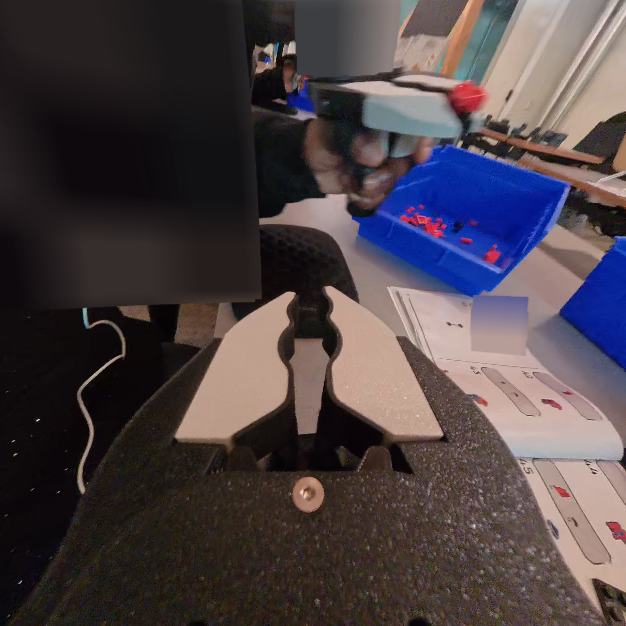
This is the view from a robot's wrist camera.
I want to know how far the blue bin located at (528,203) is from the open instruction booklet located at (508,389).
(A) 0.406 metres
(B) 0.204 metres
A

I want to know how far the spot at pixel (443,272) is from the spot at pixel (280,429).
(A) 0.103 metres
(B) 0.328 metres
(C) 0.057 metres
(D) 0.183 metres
B

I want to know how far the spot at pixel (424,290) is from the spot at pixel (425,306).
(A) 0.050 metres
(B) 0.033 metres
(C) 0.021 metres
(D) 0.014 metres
B

